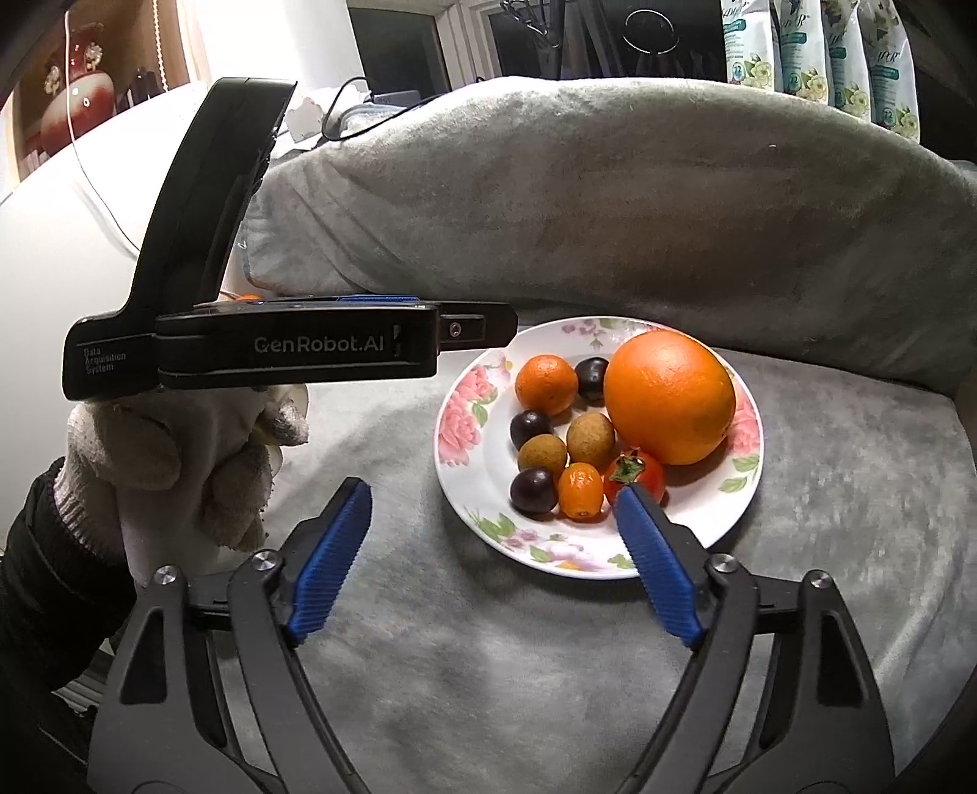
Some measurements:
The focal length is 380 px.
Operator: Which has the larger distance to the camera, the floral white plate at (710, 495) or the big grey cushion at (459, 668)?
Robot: The floral white plate
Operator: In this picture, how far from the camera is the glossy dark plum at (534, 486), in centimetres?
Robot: 17.0 centimetres
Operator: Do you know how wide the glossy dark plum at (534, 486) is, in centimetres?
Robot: 2.2 centimetres
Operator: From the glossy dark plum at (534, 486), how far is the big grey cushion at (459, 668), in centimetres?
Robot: 9.3 centimetres
